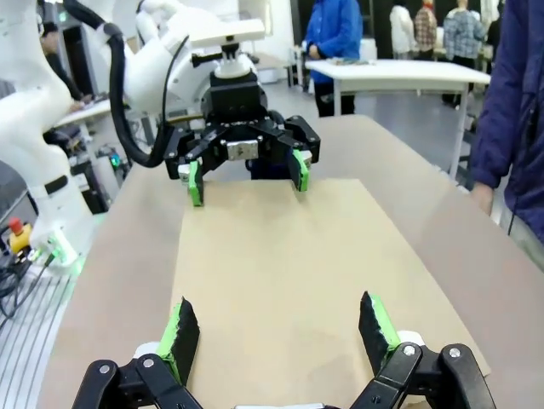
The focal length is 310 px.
<question>Based on this photo, what's the distance between the surface at x=249, y=325 and the surface at x=240, y=317?</question>
<answer>0.9 cm.</answer>
<question>Need depth of the surface at x=249, y=325 from the camera.
(A) 4.8 cm (B) 9.1 cm (C) 17.1 cm</question>
<answer>C</answer>
<question>Judging from the image, how far is the surface at x=392, y=82 from the surface at x=338, y=329?
(A) 157.1 cm (B) 108.8 cm (C) 226.9 cm</question>
<answer>A</answer>
<question>Which is the more faraway one, the surface at x=163, y=374 or the surface at x=88, y=181?
(A) the surface at x=88, y=181 (B) the surface at x=163, y=374</question>
<answer>A</answer>
<question>Distance from camera to the surface at x=392, y=82: does it exceed 300 cm?
(A) Yes (B) No</question>
<answer>B</answer>
<question>I want the depth gap: how far behind the surface at x=240, y=317 is the surface at x=394, y=88?
(A) 206.1 cm (B) 127.4 cm</question>
<answer>B</answer>
<question>Please tell me the depth of the surface at x=338, y=329 as seen from the camera.
(A) 10.5 cm (B) 15.2 cm</question>
<answer>B</answer>
<question>Tell me the distance between the surface at x=163, y=374 and the surface at x=394, y=88.
(A) 391.2 cm (B) 254.7 cm (C) 107.9 cm (D) 165.8 cm</question>
<answer>D</answer>
